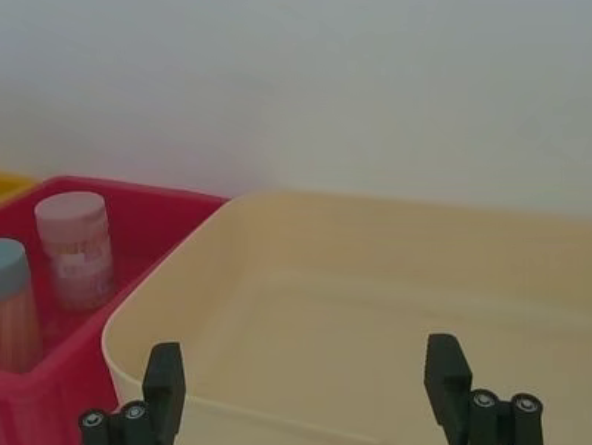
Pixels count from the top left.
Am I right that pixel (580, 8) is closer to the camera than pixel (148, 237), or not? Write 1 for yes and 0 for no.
1

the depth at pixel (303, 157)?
45.9cm

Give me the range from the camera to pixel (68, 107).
49.4cm

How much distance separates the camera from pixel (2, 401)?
26.8cm

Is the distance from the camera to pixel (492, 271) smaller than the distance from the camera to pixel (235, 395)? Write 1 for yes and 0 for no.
0

